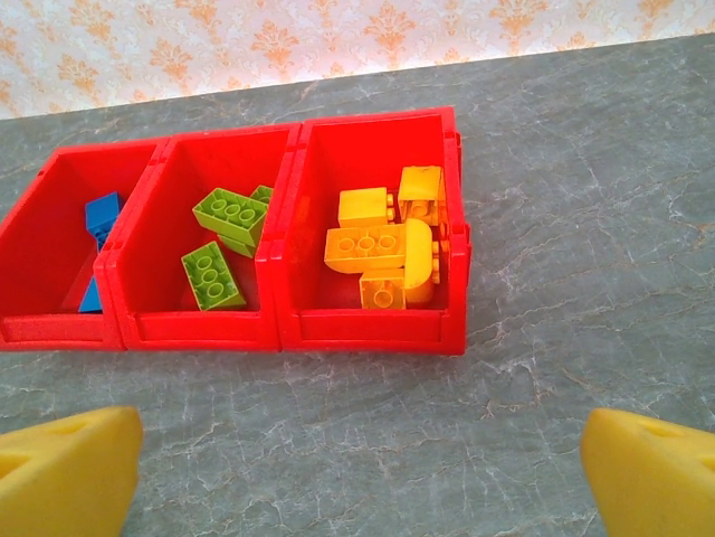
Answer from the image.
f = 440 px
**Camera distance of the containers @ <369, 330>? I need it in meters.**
approx. 0.28 meters

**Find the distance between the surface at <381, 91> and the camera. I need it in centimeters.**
approx. 50 centimeters

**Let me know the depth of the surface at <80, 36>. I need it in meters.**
approx. 0.55 meters

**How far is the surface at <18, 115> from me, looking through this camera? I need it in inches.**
approx. 26 inches

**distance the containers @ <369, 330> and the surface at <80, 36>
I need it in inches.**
approx. 22 inches

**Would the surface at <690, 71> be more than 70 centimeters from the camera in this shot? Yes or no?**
no

